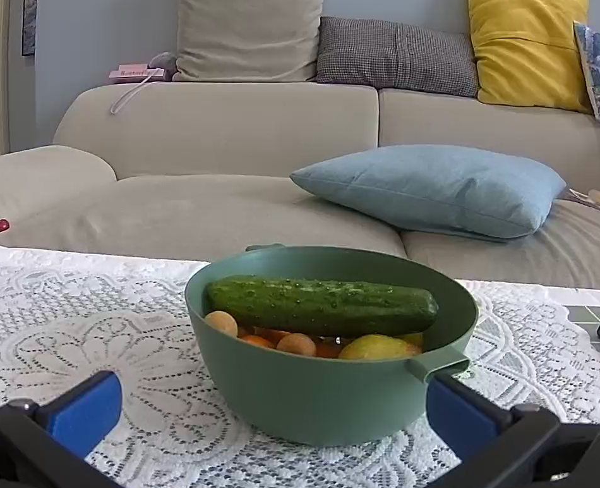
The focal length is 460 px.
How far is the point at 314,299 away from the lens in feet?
1.038

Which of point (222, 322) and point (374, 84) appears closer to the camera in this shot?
point (222, 322)

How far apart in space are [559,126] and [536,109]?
88 millimetres

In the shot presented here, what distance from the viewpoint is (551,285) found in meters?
0.616

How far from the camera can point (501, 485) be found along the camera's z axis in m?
0.064

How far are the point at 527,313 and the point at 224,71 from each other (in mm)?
1154

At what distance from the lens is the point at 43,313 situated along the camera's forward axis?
0.435 m

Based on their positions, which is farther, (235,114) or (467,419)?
(235,114)

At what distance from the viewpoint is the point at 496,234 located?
706mm

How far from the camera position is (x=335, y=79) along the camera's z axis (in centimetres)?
134.2

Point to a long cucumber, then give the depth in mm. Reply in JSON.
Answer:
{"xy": [319, 305], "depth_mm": 314}

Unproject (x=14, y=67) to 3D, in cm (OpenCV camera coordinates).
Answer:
(-182.9, -117.0, 252.1)

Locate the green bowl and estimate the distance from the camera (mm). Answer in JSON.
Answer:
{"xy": [326, 395], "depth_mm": 238}

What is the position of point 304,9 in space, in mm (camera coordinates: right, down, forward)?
(20, -720, 1330)

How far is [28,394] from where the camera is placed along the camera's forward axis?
30.3 centimetres

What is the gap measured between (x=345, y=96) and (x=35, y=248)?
37.28 inches

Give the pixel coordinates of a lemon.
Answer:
(378, 347)

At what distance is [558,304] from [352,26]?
1.123 m

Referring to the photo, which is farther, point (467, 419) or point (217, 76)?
point (217, 76)

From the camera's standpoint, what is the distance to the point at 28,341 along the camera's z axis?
37.8 centimetres
